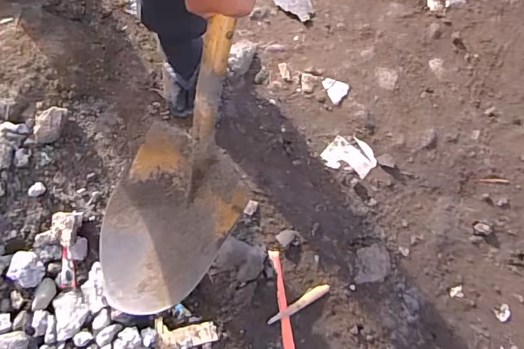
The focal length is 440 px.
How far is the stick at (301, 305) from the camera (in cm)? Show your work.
Edges: (267, 323), (328, 285)
Actual span ~ 13.5 cm
Span in the image = sqrt((328 - 267)**2 + (323 - 285)**2) = 72 px
Depth = focal length * actual span / span in the image = 440 * 13.5 / 72 = 82.5 cm
